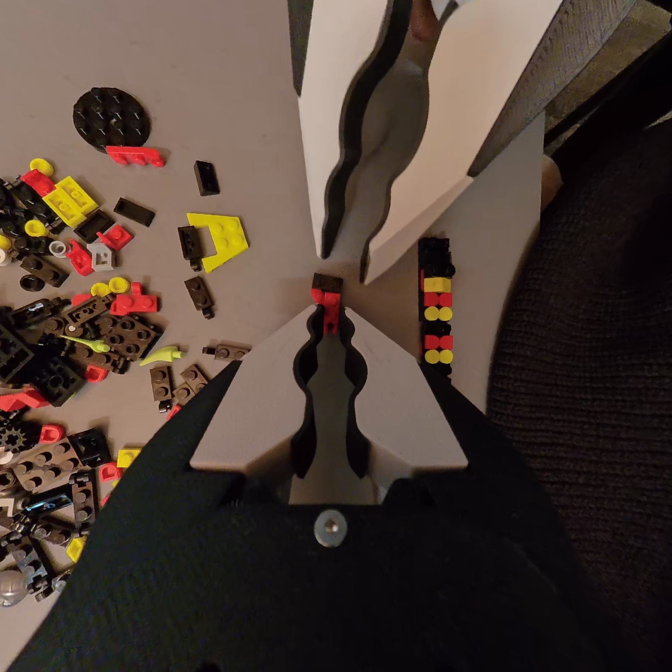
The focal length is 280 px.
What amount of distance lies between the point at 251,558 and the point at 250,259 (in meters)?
0.13

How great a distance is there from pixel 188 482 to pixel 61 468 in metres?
0.12

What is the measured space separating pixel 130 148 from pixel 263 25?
0.10 meters

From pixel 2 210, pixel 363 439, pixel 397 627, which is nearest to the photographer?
pixel 397 627

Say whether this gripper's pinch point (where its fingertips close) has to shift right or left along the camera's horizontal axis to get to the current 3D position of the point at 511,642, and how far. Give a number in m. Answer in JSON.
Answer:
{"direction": "right", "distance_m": 0.024}

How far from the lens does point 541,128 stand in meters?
0.19

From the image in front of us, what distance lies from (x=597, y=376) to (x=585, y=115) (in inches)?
37.39

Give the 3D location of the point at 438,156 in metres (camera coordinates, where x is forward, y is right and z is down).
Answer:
(0.092, 0.033, -0.059)

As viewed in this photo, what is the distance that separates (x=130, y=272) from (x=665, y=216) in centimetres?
27.7

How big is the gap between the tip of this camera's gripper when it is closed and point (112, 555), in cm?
12.2

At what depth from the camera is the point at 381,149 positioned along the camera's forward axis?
6.54 inches

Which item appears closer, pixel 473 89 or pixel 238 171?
pixel 473 89

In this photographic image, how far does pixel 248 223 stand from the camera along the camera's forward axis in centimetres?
15.1

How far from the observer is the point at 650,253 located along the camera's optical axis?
147 millimetres

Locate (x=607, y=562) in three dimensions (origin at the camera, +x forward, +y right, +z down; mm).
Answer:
(140, 135, 112)

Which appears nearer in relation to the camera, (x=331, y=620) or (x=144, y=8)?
(x=331, y=620)

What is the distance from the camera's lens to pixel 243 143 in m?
0.15

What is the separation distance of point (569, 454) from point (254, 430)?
0.526 feet

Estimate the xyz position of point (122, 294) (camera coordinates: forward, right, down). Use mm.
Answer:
(134, -101, -20)

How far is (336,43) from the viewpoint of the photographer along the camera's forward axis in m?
0.09

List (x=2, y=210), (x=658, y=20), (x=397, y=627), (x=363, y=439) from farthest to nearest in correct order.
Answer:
(x=658, y=20)
(x=2, y=210)
(x=363, y=439)
(x=397, y=627)

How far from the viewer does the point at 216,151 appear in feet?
0.49

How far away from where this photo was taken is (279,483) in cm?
7.1

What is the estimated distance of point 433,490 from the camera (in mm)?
60

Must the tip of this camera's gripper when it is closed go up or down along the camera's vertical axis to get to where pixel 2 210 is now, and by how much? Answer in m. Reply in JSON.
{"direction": "up", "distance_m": 0.043}

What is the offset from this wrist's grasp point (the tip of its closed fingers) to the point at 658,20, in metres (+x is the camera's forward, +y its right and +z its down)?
(0.995, 1.313, -1.272)

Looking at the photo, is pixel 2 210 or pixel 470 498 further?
pixel 2 210
